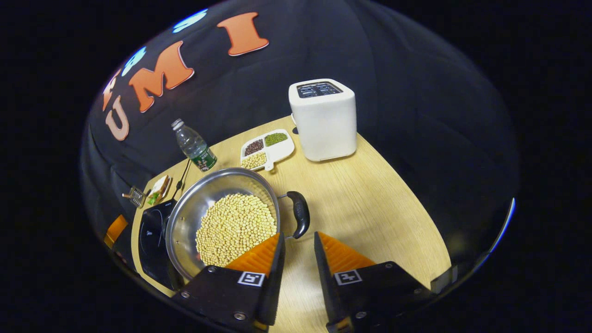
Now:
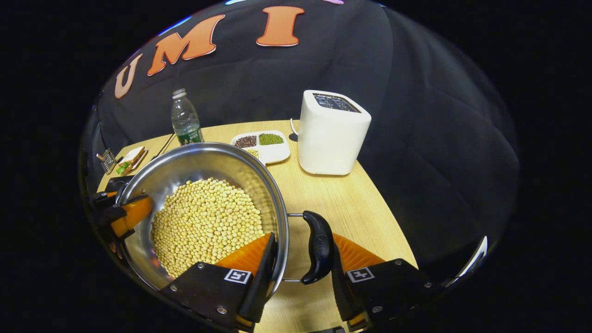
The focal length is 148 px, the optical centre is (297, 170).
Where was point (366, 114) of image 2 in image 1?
[349, 91]
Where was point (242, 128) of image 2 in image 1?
[248, 135]
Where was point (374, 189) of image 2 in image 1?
[384, 164]
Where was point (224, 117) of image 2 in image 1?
[231, 128]
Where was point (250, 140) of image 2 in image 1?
[257, 145]
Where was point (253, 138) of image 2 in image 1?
[260, 141]
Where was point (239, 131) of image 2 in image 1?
[246, 139]
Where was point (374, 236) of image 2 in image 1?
[389, 212]
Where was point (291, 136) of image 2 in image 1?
[294, 130]
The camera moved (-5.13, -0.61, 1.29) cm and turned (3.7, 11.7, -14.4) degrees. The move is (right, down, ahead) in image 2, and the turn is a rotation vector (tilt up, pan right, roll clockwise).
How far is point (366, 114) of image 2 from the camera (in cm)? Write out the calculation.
Match in image 1: (349, 91)
Lens distortion: too large to triangulate
Depth by eye ~ 24.8 cm
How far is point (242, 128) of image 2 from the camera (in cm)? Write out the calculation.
Match in image 1: (248, 135)
Lens distortion: too large to triangulate
Depth by eye ~ 51.2 cm
